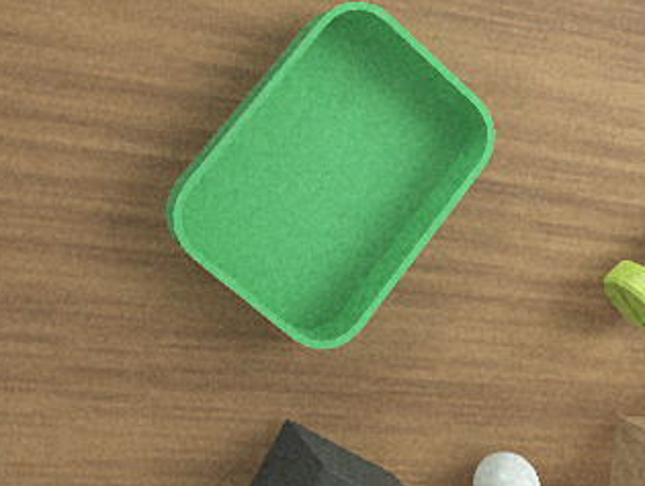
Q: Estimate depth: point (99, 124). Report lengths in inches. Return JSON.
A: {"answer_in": 12}
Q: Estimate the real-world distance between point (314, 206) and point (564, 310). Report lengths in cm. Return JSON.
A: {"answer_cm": 12}
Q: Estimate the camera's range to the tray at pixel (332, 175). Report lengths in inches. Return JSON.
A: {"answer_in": 13}
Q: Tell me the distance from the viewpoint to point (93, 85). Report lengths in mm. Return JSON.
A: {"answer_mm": 299}
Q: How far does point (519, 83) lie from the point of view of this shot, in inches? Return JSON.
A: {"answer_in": 14}
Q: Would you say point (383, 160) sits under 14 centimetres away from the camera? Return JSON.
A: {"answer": false}
